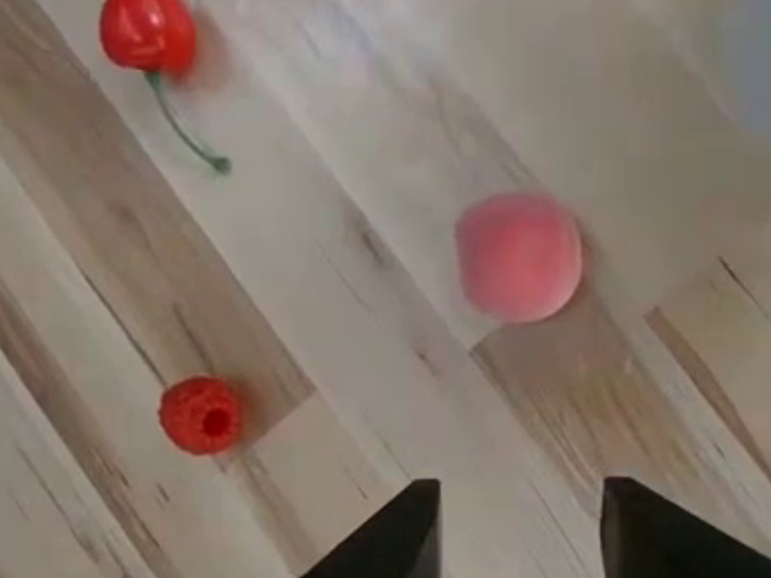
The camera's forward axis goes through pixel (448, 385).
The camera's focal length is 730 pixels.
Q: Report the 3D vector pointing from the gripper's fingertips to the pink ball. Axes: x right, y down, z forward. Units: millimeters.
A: 3, -52, 63
